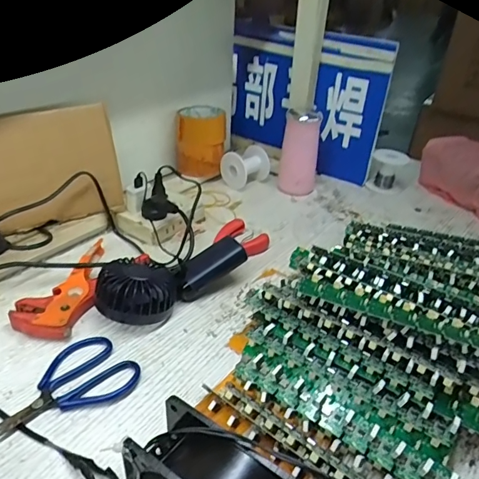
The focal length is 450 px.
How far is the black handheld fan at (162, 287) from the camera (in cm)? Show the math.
Edges: (95, 292), (247, 259)
Physical span ~ 18.4 cm
Span in the image = sqrt((247 - 95)**2 + (292 - 259)**2) = 156 px
Distance = focal length * physical span / span in the image = 450 * 18.4 / 156 = 53.1 cm
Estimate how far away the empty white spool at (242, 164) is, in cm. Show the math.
Edges: (221, 175), (268, 156)
Physical span ~ 9.2 cm
Span in the image = sqrt((268 - 221)**2 + (175 - 156)**2) = 51 px
Distance = focal length * physical span / span in the image = 450 * 9.2 / 51 = 81.2 cm
